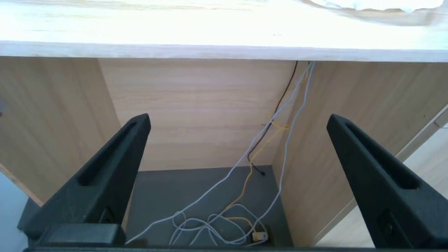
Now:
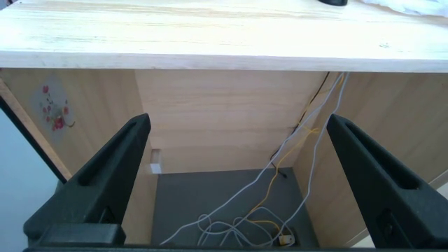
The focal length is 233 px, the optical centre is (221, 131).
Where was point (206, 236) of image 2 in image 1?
[179, 233]
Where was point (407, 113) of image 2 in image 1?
[359, 107]
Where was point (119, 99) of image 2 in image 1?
[76, 93]
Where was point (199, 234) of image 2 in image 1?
[173, 231]
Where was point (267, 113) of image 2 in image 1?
[238, 110]
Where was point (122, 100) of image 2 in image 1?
[80, 94]
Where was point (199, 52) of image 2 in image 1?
[84, 38]
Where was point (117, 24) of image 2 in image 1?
[20, 13]
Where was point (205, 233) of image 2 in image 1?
[178, 229]
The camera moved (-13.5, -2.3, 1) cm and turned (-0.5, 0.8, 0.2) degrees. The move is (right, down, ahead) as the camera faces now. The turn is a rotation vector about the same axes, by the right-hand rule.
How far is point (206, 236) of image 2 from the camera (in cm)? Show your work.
In image 1: (179, 233)
Lens distortion: small
Corrected for the turn = (179, 233) rotated by (0.5, -0.8, -0.2) degrees = (176, 231)
Parallax in x = 176 - 206 = -30 px
Pixels from centre = 176 - 221 = -45 px
Depth = (focal length · move right - pixels from centre · move ahead) / parallax = (233 · (-13.5) - (-45) · 1) / (-30) = (-3145.5 - (-45)) / (-30) = -3100.5 / (-30) = 103.3 cm
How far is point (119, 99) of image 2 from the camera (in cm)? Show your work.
In image 1: (76, 93)
Lens distortion: small
Corrected for the turn = (76, 93) rotated by (0.5, -0.8, -0.2) degrees = (71, 91)
Parallax in x = 71 - 119 = -48 px
Pixels from centre = 71 - 221 = -150 px
Depth = (focal length · move right - pixels from centre · move ahead) / parallax = (233 · (-13.5) - (-150) · 1) / (-48) = (-3145.5 - (-150)) / (-48) = -2995.5 / (-48) = 62.4 cm
